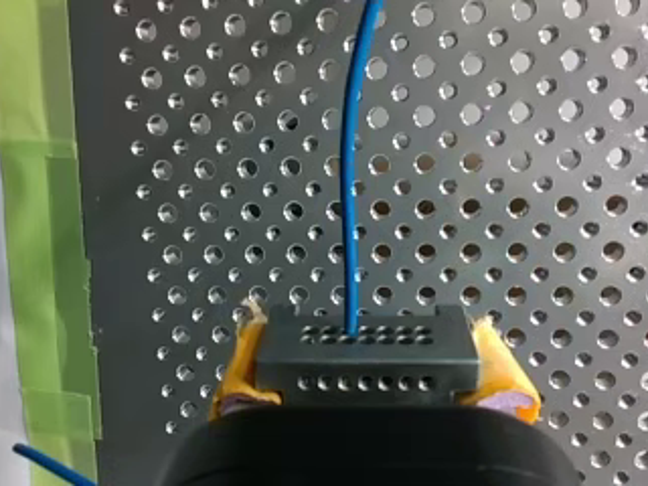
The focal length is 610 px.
distance camera point 306,167
274 mm.
distance camera the dark grey connector block seen at 365,349
113 mm.
distance camera point 644,367
267 mm.
distance camera point 420,325
121 mm.
distance camera point 211,69
272 mm.
distance camera point 320,387
112 mm.
does point 144,69 sit closer to the lens than point 403,448 does
No.
Roughly how far is the dark grey connector block seen at 365,349 from point 306,167 in the actual scene?
170 mm.
